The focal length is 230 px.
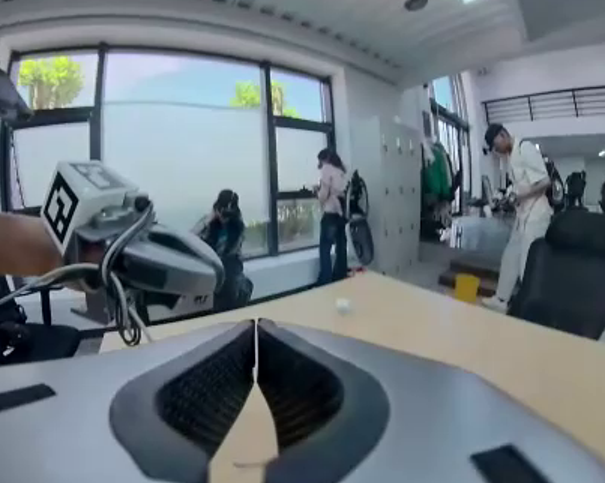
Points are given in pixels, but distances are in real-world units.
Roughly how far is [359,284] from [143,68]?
2459 mm

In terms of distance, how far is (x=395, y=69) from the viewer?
280.4 cm

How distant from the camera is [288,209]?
102.71 inches

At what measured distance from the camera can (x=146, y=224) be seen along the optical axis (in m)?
0.20

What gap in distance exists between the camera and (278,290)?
7.881 ft

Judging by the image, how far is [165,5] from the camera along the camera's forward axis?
1.05 m

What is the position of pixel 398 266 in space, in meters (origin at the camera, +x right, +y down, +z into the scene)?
(1.188, 0.318, 2.819)

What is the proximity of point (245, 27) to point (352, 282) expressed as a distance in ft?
7.48

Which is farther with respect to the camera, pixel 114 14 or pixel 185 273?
pixel 114 14

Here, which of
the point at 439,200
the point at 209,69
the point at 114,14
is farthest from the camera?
the point at 439,200

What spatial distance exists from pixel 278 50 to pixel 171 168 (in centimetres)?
163.3

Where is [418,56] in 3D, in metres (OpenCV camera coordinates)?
(1.712, -2.427, 2.433)

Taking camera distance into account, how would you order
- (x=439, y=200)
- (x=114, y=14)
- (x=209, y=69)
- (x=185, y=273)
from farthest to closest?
(x=439, y=200), (x=209, y=69), (x=114, y=14), (x=185, y=273)

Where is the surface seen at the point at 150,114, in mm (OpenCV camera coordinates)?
(-1359, -1147, 1575)

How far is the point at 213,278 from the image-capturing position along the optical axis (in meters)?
0.18

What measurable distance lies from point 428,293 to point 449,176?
131.85 inches

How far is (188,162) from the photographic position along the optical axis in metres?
1.89

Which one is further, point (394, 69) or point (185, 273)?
point (394, 69)

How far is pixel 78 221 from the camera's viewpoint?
141 millimetres

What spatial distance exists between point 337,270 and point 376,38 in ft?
9.01

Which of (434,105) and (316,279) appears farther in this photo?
(434,105)

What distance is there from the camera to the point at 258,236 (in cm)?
249.0

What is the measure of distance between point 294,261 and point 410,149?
6.449ft
